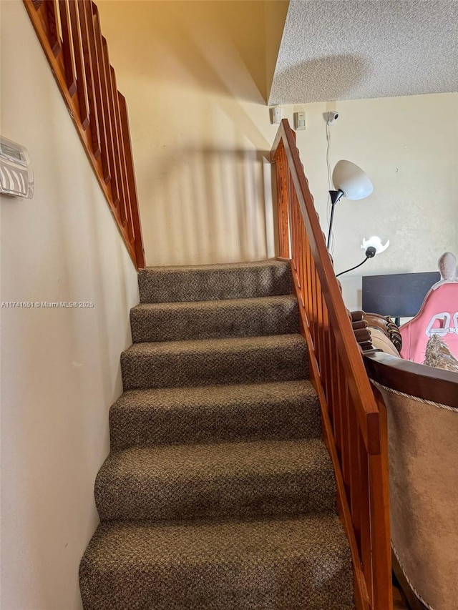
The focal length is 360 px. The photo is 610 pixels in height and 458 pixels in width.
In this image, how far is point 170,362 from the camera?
1.78 meters

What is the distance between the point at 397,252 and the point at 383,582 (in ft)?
8.37

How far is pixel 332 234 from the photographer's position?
2988 mm

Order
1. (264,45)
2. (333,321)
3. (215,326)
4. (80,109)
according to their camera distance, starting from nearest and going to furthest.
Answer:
(333,321) < (80,109) < (215,326) < (264,45)

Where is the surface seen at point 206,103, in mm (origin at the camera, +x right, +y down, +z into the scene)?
(-177, -1583, 2807)

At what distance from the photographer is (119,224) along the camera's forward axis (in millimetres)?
1899

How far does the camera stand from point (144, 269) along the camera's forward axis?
2.28 meters

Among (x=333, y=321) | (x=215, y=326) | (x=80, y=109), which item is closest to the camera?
(x=333, y=321)

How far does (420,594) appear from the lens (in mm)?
1135

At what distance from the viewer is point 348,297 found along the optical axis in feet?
9.96

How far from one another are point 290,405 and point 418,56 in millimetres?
2241

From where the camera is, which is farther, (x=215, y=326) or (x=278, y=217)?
(x=278, y=217)

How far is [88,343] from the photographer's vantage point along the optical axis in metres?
1.41

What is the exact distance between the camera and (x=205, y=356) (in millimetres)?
1780

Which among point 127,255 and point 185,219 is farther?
point 185,219

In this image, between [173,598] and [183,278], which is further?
[183,278]

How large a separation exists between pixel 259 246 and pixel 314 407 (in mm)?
1689

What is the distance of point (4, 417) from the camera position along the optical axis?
88 centimetres

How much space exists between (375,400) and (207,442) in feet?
2.81

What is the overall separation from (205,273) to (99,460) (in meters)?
1.24

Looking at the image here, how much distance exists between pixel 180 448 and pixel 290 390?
56 cm

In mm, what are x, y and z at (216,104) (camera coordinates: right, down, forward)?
(-99, -1576, 2814)

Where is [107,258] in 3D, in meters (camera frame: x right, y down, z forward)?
(-0.58, -0.22, 1.71)
